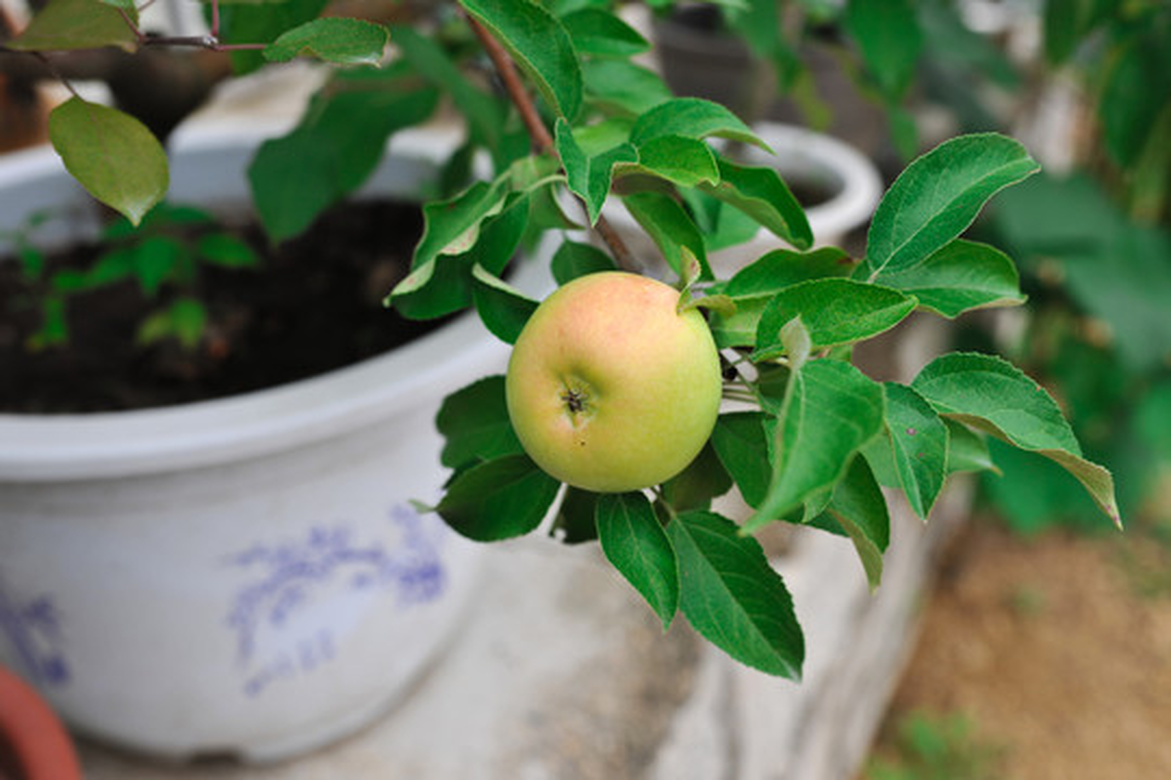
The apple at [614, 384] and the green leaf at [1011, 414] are 4.9 inches apart.
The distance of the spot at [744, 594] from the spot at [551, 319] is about 4.4 inches.
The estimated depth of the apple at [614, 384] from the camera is 18.8 inches.
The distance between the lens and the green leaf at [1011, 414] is 19.0 inches.
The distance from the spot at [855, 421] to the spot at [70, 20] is 12.5 inches.
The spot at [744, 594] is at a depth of 20.1 inches.
